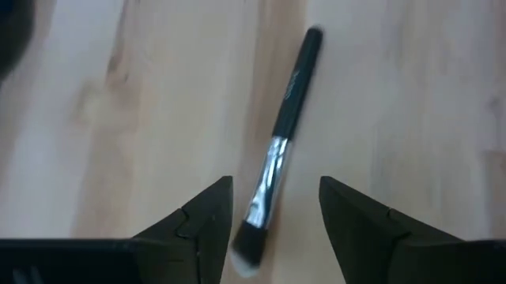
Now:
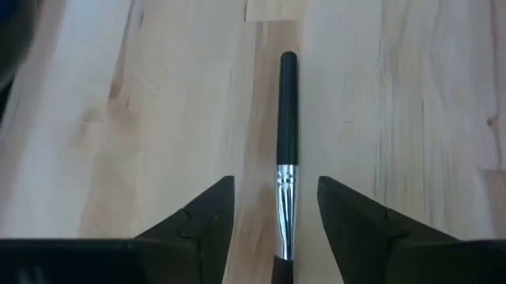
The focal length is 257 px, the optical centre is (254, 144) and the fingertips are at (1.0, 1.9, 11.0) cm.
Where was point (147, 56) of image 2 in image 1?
[146, 30]
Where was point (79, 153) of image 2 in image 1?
[76, 130]
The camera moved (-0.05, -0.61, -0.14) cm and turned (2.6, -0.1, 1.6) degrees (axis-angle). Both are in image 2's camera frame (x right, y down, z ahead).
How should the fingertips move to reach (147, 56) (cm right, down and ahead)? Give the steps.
In image 1: (146, 30)
Lens distortion: small
With the camera's turn undone = (146, 30) rotated by (-2.6, 0.1, -1.6) degrees = (146, 47)
Shift in y = 47 - 56 = -9 px, too small to triangulate
Depth by eye ≈ 18.3 cm
Right of the camera = (x - centre x) × depth / focal length = (147 - 254) × 18.3 / 257 = -7.6 cm
Down from the camera = (y - centre y) × depth / focal length = (56 - 144) × 18.3 / 257 = -6.3 cm
Offset = (right, down, depth) - fingertips = (-7.6, -6.3, 18.3) - (1.0, 1.9, 11.0) = (-8.6, -8.2, 7.3) cm
Between the fingers? no
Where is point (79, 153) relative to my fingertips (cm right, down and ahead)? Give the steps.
In image 1: (76, 130)
Lens distortion: small
With the camera's turn undone = (76, 130) rotated by (-2.6, 0.1, -1.6) degrees = (77, 147)
Shift in y = 147 - 153 = -6 px, too small to triangulate
Depth by eye ≈ 18.1 cm
Right of the camera ≈ -12.5 cm
Down from the camera ≈ 0.6 cm
Offset = (right, down, depth) - fingertips = (-12.5, 0.6, 18.1) - (1.0, 1.9, 11.0) = (-13.5, -1.3, 7.1) cm
Between the fingers? no
